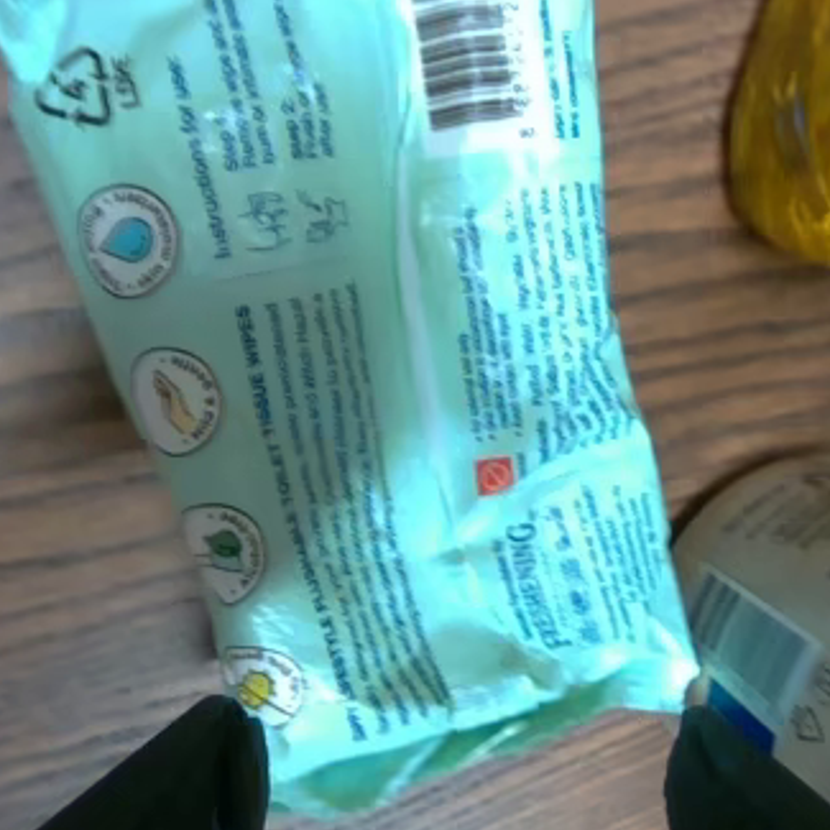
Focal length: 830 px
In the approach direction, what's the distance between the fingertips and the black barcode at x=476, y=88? approximately 3.8 centimetres
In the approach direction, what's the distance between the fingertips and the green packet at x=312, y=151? approximately 2.8 centimetres
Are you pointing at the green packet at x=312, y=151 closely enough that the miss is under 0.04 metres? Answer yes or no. no
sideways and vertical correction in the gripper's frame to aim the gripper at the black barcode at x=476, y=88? 0.3 centimetres right, 6.8 centimetres up
